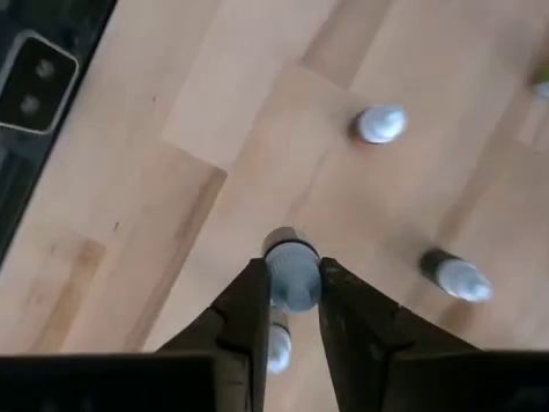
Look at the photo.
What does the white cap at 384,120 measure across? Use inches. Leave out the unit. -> 0.9
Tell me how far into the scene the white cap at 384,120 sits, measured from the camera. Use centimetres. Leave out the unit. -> 16.7
